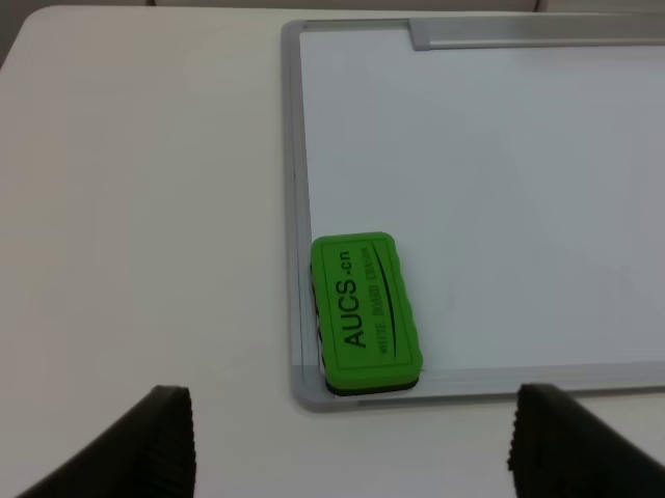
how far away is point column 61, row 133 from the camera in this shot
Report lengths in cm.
The camera is 50.7 centimetres from point column 61, row 133.
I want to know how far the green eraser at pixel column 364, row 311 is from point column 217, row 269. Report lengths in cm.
My estimate is 11.0 centimetres.
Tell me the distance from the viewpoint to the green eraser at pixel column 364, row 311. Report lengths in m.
Roughly 0.390 metres.
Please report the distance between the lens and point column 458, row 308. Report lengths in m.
I'd estimate 0.419 metres.
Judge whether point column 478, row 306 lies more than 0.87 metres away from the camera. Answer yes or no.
no
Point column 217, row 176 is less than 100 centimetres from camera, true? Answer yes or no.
yes
